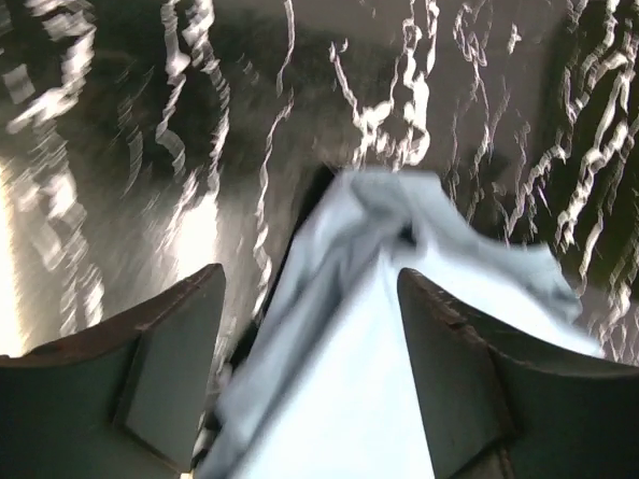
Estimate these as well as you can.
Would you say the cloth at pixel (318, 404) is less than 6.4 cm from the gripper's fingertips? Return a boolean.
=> False
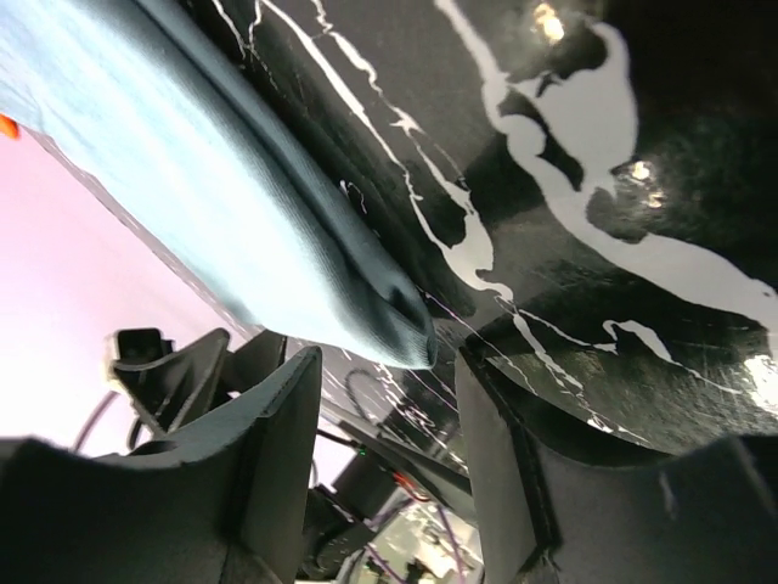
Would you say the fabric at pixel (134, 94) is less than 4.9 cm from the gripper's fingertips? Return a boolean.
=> False
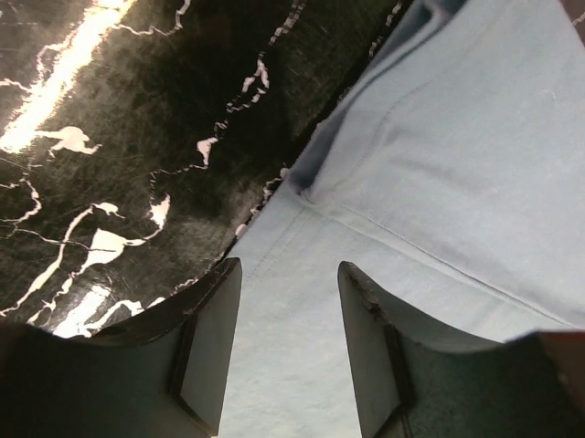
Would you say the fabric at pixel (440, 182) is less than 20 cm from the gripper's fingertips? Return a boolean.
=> True
